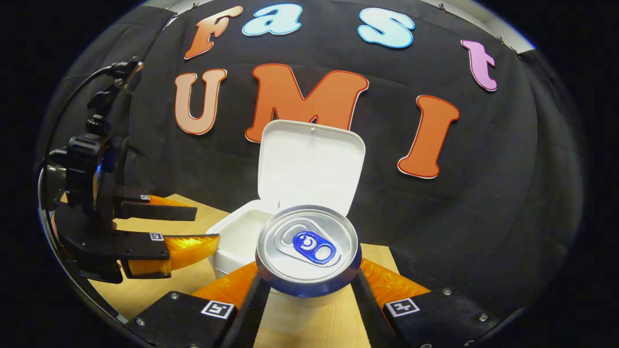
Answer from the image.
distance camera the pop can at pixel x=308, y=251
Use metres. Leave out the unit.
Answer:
0.098
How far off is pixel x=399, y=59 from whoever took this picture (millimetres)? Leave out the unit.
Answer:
397
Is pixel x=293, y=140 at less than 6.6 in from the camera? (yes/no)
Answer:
No.
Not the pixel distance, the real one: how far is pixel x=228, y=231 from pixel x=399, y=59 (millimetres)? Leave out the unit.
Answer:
641
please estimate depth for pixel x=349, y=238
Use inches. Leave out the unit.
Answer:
4.0
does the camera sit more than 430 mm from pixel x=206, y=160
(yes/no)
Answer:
Yes.
